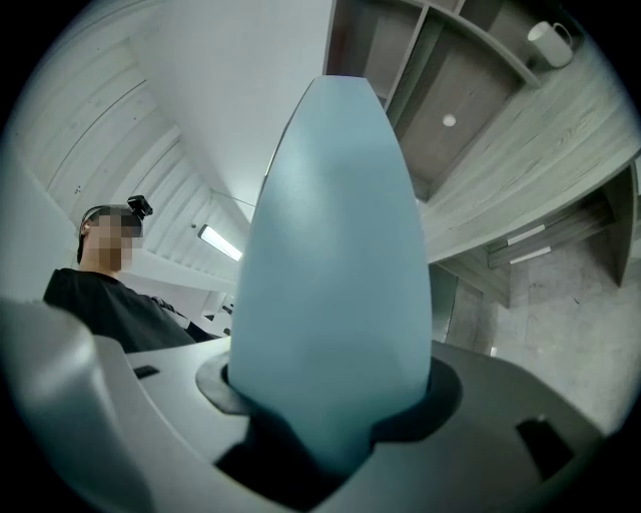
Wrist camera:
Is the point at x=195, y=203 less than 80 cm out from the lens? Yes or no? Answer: no
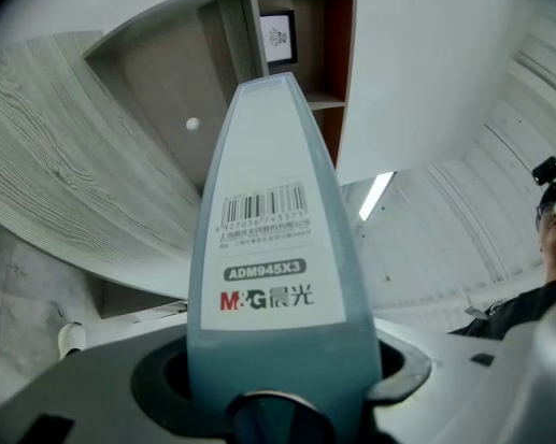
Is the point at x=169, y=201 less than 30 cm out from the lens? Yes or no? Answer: no
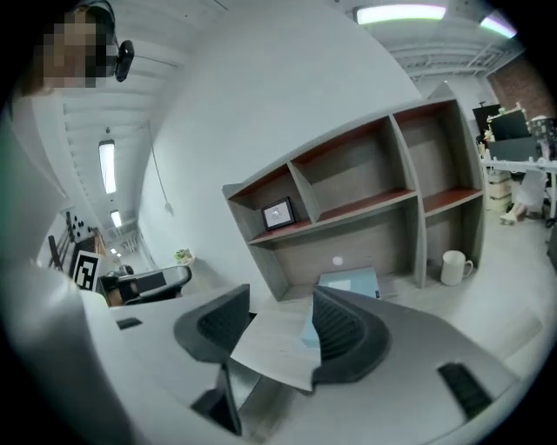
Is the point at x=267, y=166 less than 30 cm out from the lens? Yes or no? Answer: no
